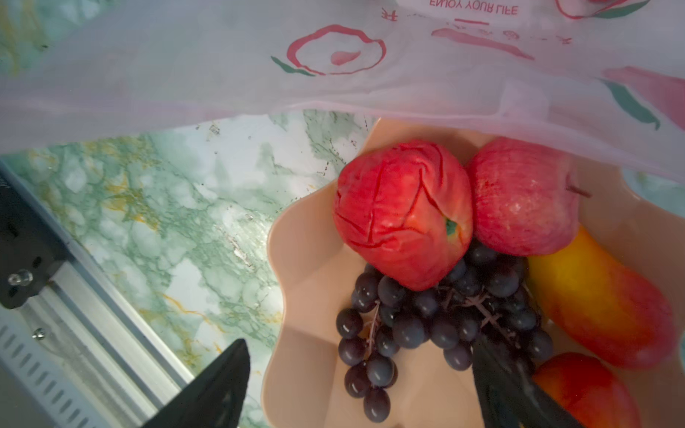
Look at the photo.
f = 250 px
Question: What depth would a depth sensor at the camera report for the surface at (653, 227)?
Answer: About 0.123 m.

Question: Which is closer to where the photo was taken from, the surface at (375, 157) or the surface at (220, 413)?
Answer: The surface at (220, 413).

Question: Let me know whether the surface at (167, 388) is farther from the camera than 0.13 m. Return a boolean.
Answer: True

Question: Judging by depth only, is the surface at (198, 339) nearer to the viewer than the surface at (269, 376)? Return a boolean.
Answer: False

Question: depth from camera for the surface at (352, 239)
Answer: About 0.115 m.

